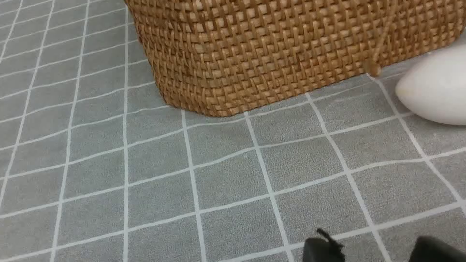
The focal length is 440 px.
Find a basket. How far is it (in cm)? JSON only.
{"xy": [252, 41], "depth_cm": 30.0}
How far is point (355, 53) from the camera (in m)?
0.32
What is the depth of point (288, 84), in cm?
32.8
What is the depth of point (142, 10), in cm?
30.9
